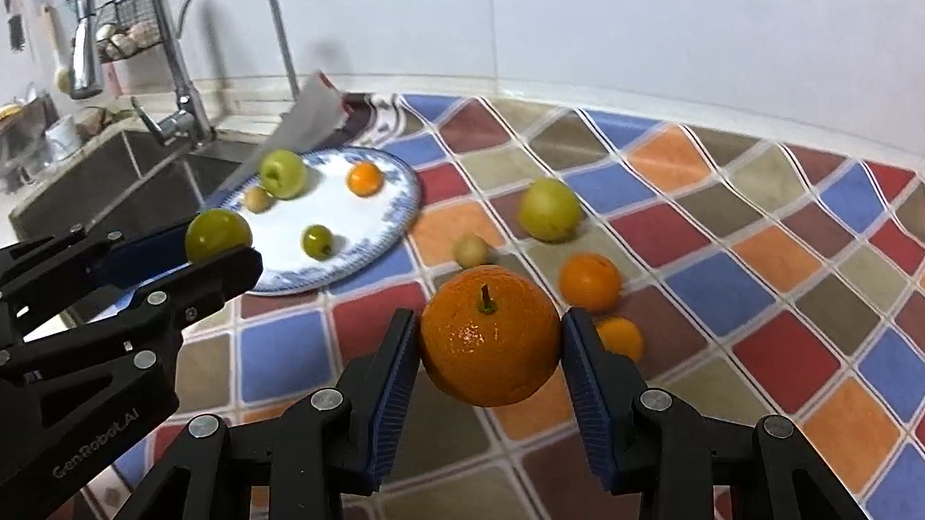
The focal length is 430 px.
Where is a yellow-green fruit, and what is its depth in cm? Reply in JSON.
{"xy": [551, 212], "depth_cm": 31.9}
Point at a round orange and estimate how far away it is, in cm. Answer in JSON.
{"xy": [489, 338], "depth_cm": 10.3}
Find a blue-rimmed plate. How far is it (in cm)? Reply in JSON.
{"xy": [366, 228], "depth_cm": 36.0}
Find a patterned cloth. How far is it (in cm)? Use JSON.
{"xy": [787, 278], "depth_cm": 28.4}
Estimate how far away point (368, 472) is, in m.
0.062
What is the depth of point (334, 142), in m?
0.502
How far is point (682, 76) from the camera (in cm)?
40.2
